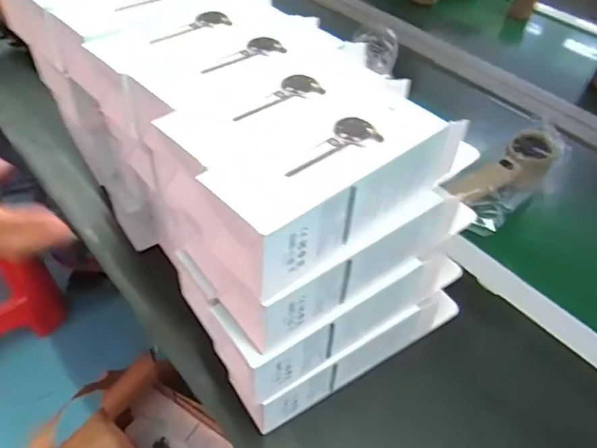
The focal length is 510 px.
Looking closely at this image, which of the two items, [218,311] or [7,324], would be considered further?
[7,324]

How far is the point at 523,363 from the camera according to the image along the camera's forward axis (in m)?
0.51

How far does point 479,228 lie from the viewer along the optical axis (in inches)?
23.77

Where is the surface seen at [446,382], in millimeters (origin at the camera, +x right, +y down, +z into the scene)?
(159, 170, 546)

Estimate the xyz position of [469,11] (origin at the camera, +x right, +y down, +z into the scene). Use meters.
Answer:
(0.384, -0.476, 1.140)

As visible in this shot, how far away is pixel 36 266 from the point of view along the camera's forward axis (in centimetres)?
133.0

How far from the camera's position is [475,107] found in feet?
3.69

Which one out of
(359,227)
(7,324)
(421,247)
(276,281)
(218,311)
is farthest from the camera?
(7,324)

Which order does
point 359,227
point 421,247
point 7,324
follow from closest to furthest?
point 359,227, point 421,247, point 7,324

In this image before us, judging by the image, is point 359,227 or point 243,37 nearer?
point 359,227

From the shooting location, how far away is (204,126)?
0.32m

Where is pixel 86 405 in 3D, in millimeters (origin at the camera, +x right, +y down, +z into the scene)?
(-458, 393, 1087)

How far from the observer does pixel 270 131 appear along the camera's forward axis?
0.32 meters

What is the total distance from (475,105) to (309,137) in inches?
36.20

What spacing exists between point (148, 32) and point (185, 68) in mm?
63

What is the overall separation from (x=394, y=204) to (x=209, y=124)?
0.439 feet

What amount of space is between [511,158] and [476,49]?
636 mm

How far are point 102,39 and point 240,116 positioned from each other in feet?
0.48

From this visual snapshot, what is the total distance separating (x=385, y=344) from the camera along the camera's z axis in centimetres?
45.9

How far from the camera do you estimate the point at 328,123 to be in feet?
1.08

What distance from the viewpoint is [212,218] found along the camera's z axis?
0.31 meters

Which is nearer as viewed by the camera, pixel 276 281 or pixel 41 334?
pixel 276 281

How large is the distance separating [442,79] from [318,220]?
0.97 metres
